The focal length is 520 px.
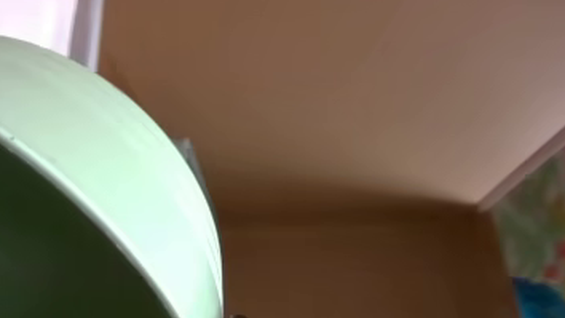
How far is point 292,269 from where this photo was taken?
127.2 cm

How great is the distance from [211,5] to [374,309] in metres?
0.851

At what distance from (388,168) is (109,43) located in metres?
0.600

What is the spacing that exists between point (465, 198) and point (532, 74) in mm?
472

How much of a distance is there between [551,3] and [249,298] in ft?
2.885

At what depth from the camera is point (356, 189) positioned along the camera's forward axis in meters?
1.119

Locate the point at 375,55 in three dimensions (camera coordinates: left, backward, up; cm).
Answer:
(-12.4, -72.1, 14.1)

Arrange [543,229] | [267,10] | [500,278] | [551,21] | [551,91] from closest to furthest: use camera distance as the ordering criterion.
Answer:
[267,10]
[551,21]
[551,91]
[500,278]
[543,229]

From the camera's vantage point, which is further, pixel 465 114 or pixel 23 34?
pixel 465 114

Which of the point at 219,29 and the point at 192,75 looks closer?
the point at 219,29

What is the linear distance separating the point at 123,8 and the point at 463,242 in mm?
948

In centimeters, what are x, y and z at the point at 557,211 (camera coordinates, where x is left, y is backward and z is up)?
(-108.1, -218.9, -20.9)

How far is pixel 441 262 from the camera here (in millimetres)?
1231

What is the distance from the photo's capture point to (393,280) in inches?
48.66

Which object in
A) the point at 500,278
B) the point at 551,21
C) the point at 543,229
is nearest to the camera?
the point at 551,21

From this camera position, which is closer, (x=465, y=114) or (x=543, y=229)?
(x=465, y=114)

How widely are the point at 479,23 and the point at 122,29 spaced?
450 mm

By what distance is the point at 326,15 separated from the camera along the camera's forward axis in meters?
0.645

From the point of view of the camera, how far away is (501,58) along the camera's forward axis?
2.459 feet

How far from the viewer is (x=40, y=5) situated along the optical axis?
11.95 inches

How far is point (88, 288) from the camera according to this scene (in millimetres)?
126

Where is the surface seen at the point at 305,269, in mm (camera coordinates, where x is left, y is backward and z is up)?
(-52, -1270, -266)

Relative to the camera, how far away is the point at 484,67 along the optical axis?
0.766 meters
